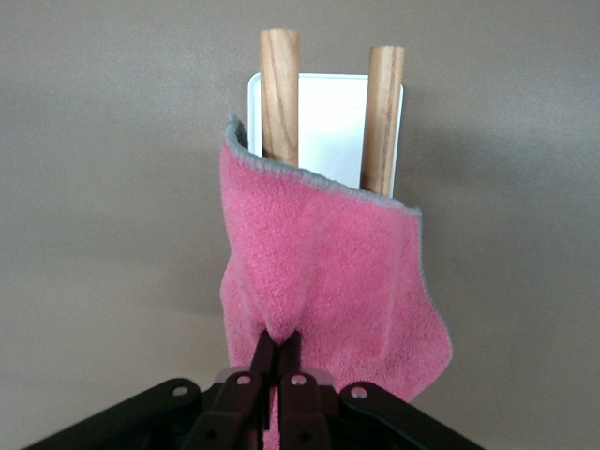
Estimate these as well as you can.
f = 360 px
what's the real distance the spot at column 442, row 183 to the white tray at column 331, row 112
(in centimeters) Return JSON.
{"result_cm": 9.9}
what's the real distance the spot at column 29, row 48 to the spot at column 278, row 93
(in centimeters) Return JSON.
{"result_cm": 23.4}
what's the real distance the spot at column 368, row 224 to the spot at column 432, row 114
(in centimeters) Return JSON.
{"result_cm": 14.4}
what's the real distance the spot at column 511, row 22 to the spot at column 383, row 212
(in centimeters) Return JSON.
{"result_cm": 18.6}
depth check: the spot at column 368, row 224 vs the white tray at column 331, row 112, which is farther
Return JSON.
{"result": "white tray at column 331, row 112"}
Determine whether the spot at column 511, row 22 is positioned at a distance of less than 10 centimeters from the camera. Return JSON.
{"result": false}
